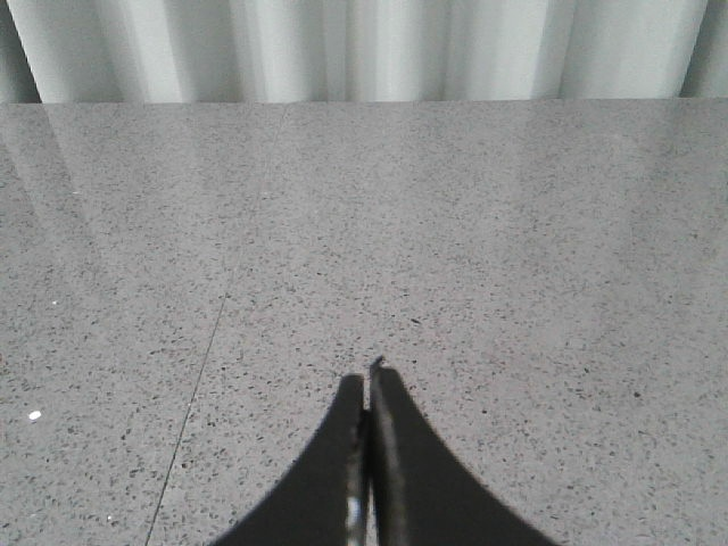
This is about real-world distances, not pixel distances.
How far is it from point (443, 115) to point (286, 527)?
57.0 cm

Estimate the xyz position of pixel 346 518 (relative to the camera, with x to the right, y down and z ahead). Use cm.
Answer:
(-0.2, 3.0, 6.6)

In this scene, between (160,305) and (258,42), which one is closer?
(160,305)

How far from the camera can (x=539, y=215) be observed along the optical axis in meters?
0.439

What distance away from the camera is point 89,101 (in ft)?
2.131

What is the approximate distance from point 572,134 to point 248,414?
0.425 m

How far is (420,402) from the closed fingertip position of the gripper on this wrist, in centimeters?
18.9

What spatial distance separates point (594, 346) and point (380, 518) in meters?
0.273

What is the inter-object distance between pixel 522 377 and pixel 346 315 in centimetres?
11.0

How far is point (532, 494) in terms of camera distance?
25.7cm

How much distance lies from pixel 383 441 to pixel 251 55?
24.27 inches

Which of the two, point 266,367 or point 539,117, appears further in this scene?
point 539,117

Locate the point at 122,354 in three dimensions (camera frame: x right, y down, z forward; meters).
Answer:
(-0.138, 0.055, 0.328)

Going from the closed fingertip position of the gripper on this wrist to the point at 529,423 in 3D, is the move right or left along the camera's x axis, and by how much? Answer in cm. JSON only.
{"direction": "right", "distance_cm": 8.3}

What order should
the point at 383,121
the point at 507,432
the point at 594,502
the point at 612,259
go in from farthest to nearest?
the point at 383,121 → the point at 612,259 → the point at 507,432 → the point at 594,502

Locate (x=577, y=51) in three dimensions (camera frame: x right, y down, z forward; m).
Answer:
(0.242, -0.232, 0.629)

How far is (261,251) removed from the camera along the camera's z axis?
406 millimetres

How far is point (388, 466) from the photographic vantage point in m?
0.079

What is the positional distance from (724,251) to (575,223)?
101 millimetres

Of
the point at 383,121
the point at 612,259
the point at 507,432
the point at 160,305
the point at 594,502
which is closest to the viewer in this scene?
the point at 594,502

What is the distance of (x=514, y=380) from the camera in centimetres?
30.9

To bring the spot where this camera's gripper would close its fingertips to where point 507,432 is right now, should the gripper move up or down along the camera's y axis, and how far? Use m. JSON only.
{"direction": "down", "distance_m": 0.055}

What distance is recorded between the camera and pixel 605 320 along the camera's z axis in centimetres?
34.6

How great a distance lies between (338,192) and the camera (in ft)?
1.546

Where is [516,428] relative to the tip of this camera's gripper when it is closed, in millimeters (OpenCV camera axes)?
(76, 53, 169)

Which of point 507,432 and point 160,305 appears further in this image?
point 160,305

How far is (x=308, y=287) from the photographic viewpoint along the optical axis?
0.373 m
